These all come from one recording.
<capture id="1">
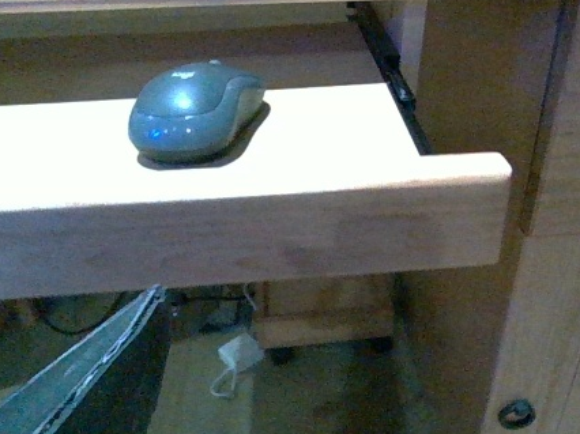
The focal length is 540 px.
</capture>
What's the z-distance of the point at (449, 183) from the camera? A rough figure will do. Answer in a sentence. That's 21 centimeters.
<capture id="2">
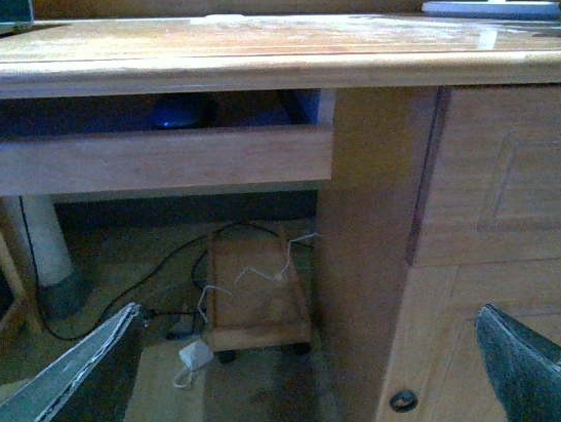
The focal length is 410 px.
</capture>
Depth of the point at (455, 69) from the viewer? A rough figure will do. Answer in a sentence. I'd estimate 34 centimeters.
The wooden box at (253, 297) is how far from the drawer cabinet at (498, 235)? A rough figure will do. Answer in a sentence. I get 71 centimeters.
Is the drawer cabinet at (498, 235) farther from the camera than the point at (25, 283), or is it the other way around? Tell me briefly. the point at (25, 283)
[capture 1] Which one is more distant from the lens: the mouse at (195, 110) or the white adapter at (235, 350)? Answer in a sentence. It would be the white adapter.
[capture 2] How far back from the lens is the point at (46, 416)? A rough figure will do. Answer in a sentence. I'd say 6 centimeters.
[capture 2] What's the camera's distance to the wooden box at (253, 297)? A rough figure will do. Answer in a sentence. I'd estimate 105 centimeters.
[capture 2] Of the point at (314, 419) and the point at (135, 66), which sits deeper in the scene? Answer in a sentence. The point at (314, 419) is further.
